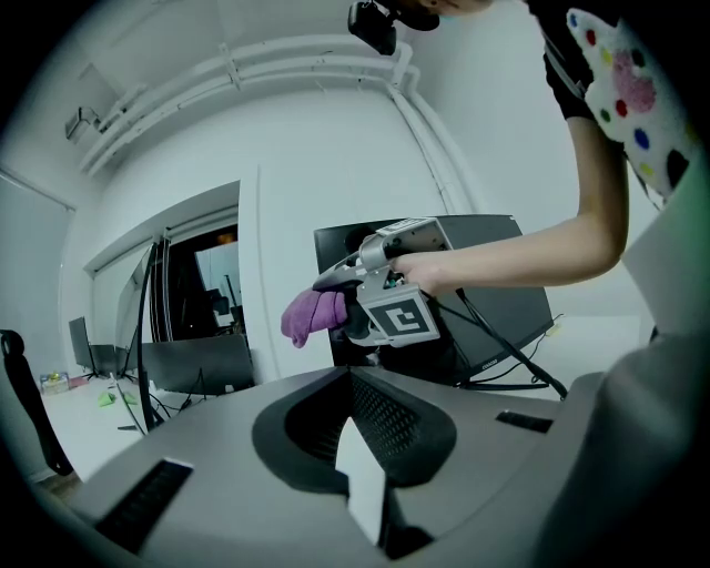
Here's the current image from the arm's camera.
(1) Can you tell me whether the monitor located at x=499, y=301 or the spot at x=447, y=290 is closer to the camera? Write "None" for anything that's not in the picture.
Solution: the spot at x=447, y=290
(2) How much distance separates the camera from the spot at x=296, y=316?
Solution: 21.7 cm
